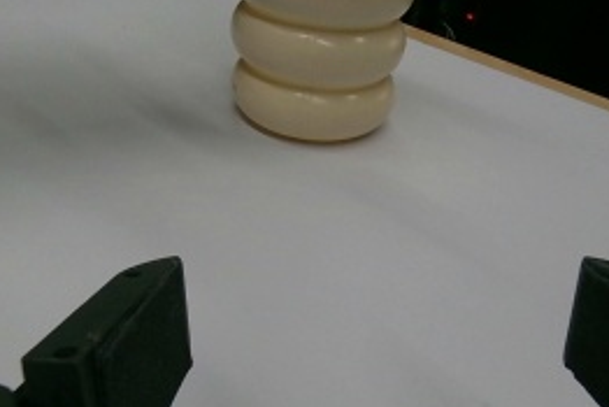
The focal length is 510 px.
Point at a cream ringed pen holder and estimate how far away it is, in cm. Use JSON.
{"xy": [319, 38], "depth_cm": 26.0}
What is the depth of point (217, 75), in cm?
36.1
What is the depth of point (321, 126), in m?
0.29
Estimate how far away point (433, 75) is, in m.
0.41
